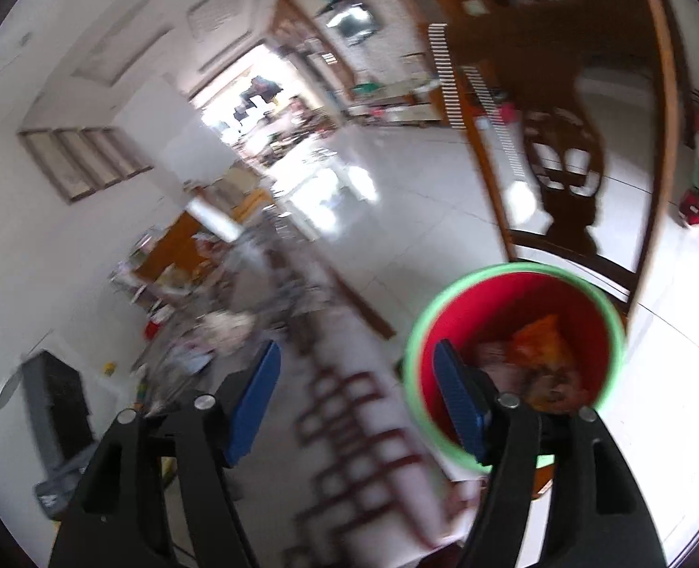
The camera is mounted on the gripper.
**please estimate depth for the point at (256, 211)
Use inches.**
Maybe 83.5 in.

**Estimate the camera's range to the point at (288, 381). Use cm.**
The depth is 32.0 cm.

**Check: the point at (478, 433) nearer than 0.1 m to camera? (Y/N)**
Y

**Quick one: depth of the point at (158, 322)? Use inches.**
45.8 in, roughly.

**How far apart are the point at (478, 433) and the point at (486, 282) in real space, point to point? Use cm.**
About 30.0 cm apart.

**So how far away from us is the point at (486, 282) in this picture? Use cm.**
The camera is 33.3 cm from the point at (486, 282).

